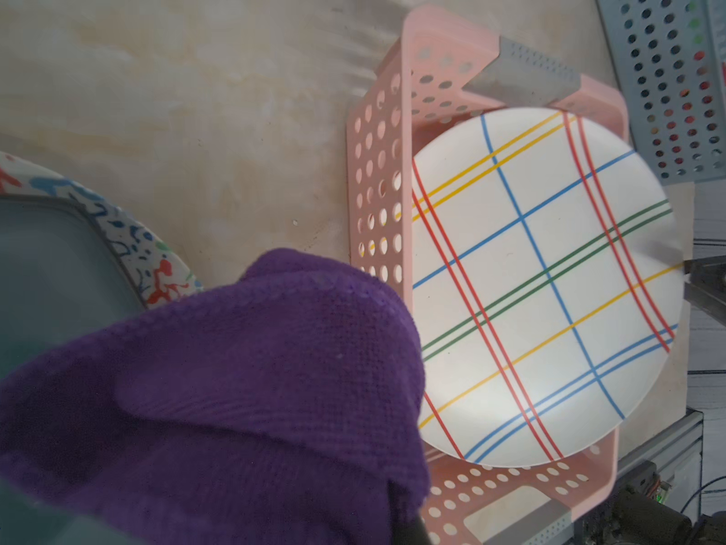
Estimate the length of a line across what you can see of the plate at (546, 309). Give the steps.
Real size: about 25.1 cm
Edges: (546, 108), (549, 461)
Size in pixels = sqrt((549 - 546)^2 + (461 - 108)^2) = 353 px
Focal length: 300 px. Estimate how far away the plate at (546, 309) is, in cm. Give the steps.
Distance = focal length * real size / size in pixels = 300 * 25.1 / 353 = 21.3 cm
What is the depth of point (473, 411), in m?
0.236
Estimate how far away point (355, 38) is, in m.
0.216
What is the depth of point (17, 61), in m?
0.141
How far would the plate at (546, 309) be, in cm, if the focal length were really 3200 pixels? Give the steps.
Distance = focal length * real size / size in pixels = 3200 * 25.1 / 353 = 227.5 cm
